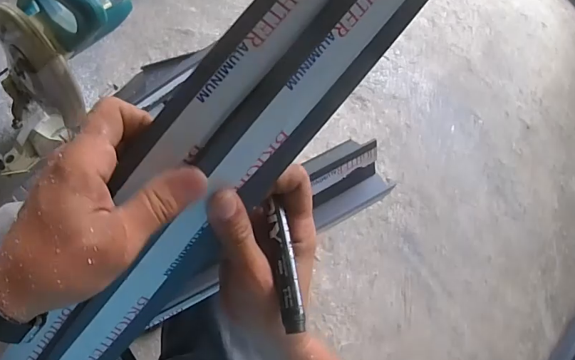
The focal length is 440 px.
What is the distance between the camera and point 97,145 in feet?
0.74

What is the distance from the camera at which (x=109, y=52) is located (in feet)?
3.63

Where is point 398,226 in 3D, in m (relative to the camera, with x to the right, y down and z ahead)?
(0.278, 0.103, 1.065)

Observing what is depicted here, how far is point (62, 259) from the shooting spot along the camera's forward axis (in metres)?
0.20

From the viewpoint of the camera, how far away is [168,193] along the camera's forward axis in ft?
0.78

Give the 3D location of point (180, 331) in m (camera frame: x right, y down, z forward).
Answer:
(-0.124, 0.180, 0.488)

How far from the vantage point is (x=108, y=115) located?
235 millimetres

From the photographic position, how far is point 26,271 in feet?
0.64

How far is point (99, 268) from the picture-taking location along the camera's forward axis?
21.0cm

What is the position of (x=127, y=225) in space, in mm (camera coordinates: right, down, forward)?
(-84, 24, 221)

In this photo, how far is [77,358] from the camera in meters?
0.28

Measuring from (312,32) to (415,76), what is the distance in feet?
3.78

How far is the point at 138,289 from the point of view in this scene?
0.28 meters
